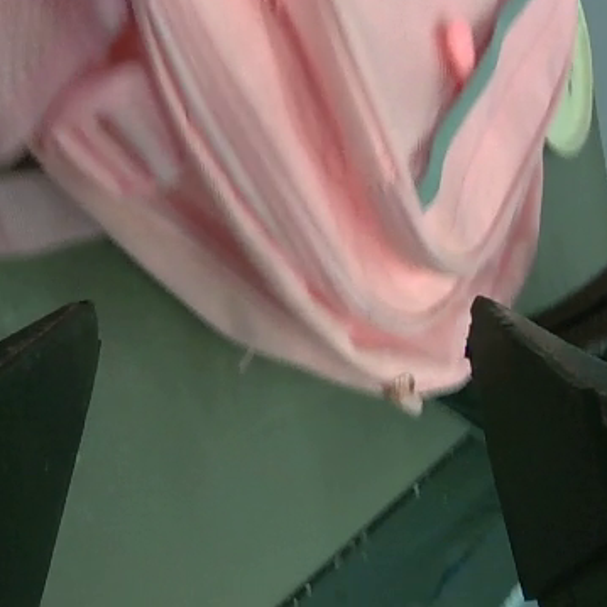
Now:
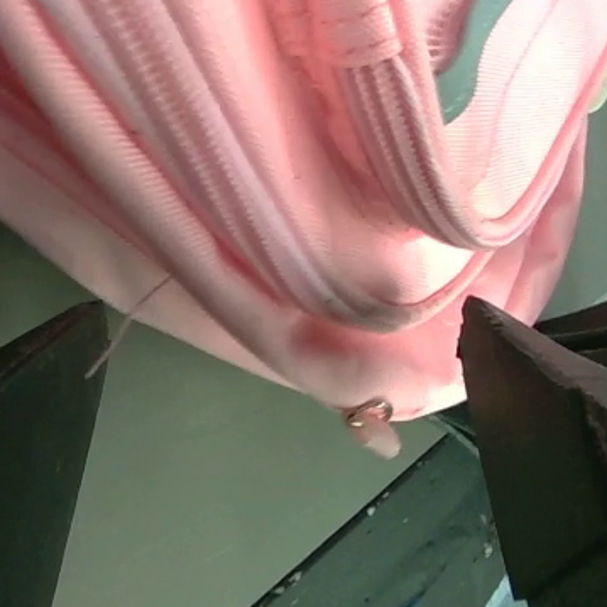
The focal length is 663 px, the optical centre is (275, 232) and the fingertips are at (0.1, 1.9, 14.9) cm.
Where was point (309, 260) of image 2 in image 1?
[355, 289]
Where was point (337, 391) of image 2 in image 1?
[379, 372]
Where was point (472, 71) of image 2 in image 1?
[438, 175]
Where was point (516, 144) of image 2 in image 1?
[474, 209]
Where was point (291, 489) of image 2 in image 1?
[354, 468]
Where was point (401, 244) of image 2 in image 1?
[410, 275]
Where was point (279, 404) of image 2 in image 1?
[340, 403]
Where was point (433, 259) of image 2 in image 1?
[430, 284]
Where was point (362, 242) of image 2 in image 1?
[386, 276]
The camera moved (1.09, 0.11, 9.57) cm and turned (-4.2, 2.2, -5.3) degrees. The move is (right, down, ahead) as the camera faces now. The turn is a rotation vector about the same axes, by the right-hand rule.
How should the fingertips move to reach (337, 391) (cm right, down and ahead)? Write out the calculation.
Match in image 1: (379, 372)
Lens distortion: small
Without the rotation = (379, 372) rotated by (4.2, -2.2, 5.3) degrees = (341, 329)
Disparity in y = 329 - 391 = -62 px
Pixels from centre = 329 - 232 = 97 px
Depth = (focal length × move down - pixels from centre × move ahead) / disparity = (663 × 0.11 - 97 × 9.57) / (-62) = (72.93 - 928.29) / (-62) = -855.36 / (-62) = 13.8 cm
Right of the camera = (x - centre x) × depth / focal length = (337 - 275) × 13.8 / 663 = 1.3 cm
Down from the camera = (y - centre y) × depth / focal length = (391 - 232) × 13.8 / 663 = 3.3 cm
From the fingertips = (right, down, depth) - fingertips = (1.3, 3.3, 13.8) - (0.1, 1.9, 14.9) = (1.2, 1.4, -1.1) cm
Would closing now pinch that exact spot? yes
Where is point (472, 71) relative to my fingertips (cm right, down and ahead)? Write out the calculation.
Match in image 1: (438, 175)
Lens distortion: small
Without the rotation = (438, 175) rotated by (4.2, -2.2, 5.3) degrees = (419, 141)
Disparity in y = 141 - 71 = 70 px
Pixels from centre = 141 - 232 = -91 px
Depth = (focal length × move down - pixels from centre × move ahead) / disparity = (663 × 0.11 - (-91) × 9.57) / 70 = (72.93 - (-870.87)) / 70 = 943.8 / 70 = 13.5 cm
Right of the camera = (x - centre x) × depth / focal length = (472 - 275) × 13.5 / 663 = 4.0 cm
Down from the camera = (y - centre y) × depth / focal length = (71 - 232) × 13.5 / 663 = -3.3 cm
From the fingertips = (right, down, depth) - fingertips = (4.0, -3.3, 13.5) - (0.1, 1.9, 14.9) = (3.9, -5.2, -1.4) cm
Would closing now pinch that exact spot? no
